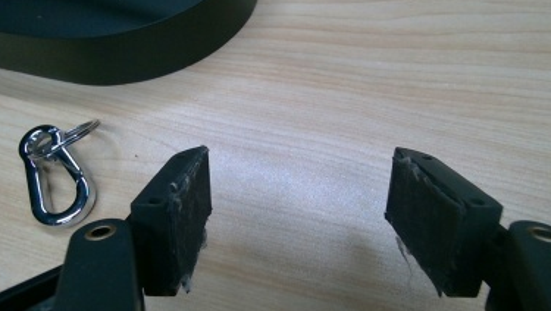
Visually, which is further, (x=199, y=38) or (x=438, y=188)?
(x=199, y=38)

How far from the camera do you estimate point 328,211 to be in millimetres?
124

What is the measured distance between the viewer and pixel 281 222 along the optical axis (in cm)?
12.3

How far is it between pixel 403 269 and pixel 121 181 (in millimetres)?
116

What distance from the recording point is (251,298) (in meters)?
0.110

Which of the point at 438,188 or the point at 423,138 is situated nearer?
the point at 438,188

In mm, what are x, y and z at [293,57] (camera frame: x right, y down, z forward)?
(9, -50, 165)

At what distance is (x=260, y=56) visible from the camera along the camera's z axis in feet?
0.546

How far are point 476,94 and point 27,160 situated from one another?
202mm

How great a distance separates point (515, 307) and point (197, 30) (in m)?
0.151

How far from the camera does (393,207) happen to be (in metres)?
0.094

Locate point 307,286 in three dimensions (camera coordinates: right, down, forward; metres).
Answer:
(0.011, 0.046, 0.111)

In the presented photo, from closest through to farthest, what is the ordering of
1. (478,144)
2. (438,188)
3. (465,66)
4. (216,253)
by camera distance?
1. (438,188)
2. (216,253)
3. (478,144)
4. (465,66)

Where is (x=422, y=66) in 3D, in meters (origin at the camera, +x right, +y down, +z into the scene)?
(0.074, -0.045, 0.161)

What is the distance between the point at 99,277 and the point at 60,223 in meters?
0.085

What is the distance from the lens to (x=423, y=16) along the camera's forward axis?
0.178 m

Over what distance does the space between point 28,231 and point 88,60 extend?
0.077 m

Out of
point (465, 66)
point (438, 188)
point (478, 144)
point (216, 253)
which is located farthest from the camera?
point (465, 66)

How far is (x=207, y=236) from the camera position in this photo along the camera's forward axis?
121 mm

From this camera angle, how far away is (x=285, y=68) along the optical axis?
0.162 m

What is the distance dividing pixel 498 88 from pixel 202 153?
0.146 m

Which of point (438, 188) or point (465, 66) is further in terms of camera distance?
point (465, 66)

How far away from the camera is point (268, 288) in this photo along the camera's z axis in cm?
11.1
